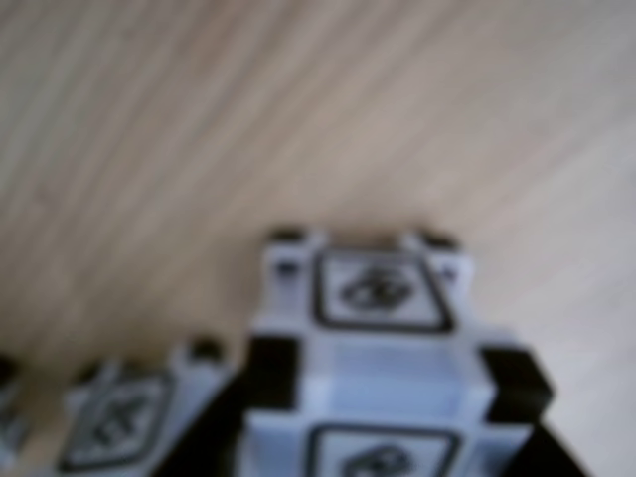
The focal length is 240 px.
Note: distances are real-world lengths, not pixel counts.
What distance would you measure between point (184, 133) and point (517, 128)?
4.23 inches

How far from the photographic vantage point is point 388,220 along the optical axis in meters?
0.09

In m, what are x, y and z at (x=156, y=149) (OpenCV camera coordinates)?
(-0.051, -0.029, 0.080)

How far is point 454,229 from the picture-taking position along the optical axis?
94mm

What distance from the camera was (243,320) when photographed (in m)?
0.11

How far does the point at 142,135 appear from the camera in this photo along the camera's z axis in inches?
3.09

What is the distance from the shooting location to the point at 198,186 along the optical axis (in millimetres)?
86

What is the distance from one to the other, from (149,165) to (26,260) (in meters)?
0.07

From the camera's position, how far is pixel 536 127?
0.258 ft

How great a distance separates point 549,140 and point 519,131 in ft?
0.04

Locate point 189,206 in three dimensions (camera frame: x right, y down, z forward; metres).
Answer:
(-0.044, -0.012, 0.088)

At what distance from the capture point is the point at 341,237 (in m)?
0.09

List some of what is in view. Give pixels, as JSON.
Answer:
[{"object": "gripped cube", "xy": [378, 343]}]

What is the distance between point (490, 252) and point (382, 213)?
0.05m

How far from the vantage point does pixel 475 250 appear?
0.10 m
